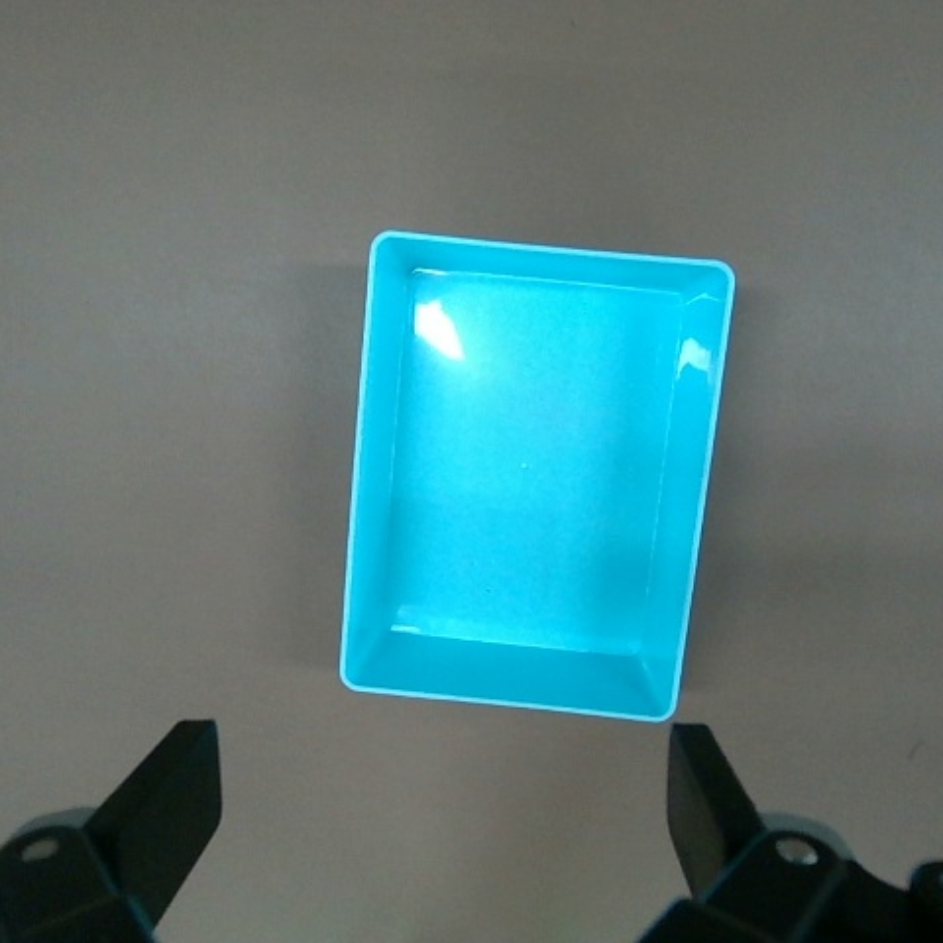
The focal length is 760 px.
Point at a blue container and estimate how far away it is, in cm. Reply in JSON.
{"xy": [539, 391], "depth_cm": 61.4}
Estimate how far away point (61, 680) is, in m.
0.66
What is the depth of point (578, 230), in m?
0.60
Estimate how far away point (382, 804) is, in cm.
66.9
